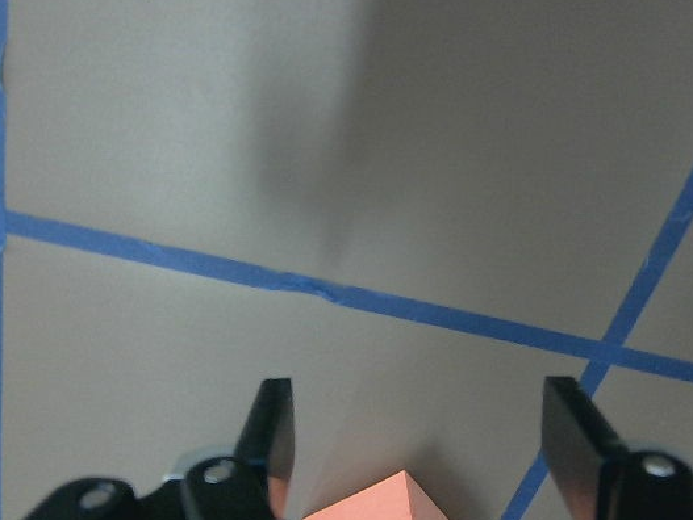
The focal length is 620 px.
quick q: the surface at 275,66 under 0.1 m from the cam?
no
Estimate the distance from the camera to the surface at 271,338. Reply in plain English.
Measured from the camera, the surface at 271,338 is 0.254 m away.
Estimate the camera's range to the surface at 509,466. Reply in plain English.
From the lens, the surface at 509,466 is about 0.289 m away.
Which is closest to the camera between the surface at 414,394 and the surface at 151,66? Reply in plain English.
Of the surface at 414,394 and the surface at 151,66, the lower depth value goes to the surface at 151,66.
Distance of the surface at 180,50 from the lens? Reply in plain English.
The range from the camera to the surface at 180,50 is 0.200 m.
